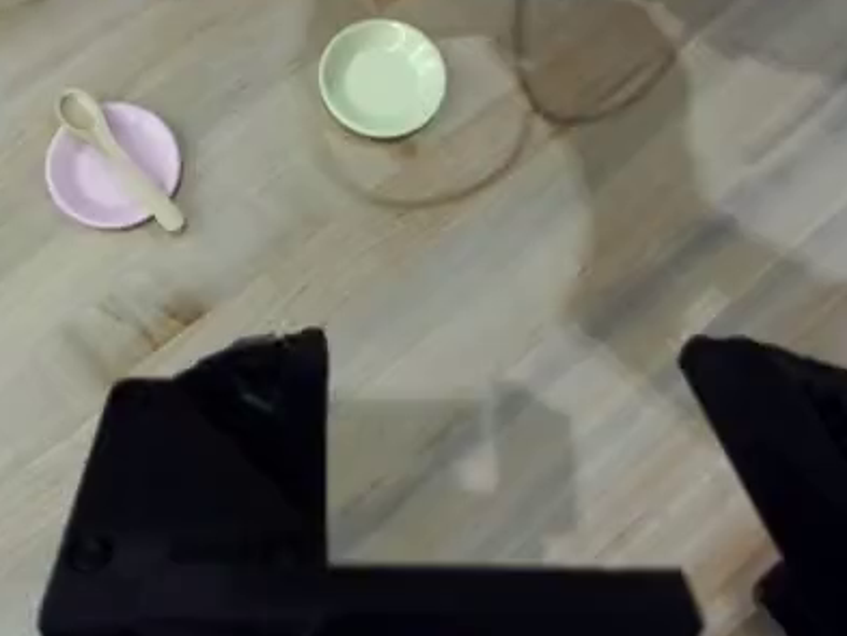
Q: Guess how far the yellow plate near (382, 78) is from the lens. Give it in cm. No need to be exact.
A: 50
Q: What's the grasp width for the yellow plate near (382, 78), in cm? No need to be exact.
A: 8
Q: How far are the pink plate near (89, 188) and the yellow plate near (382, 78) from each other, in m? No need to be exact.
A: 0.19
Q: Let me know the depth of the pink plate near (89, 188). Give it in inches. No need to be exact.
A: 19
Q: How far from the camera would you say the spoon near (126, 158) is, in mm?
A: 472
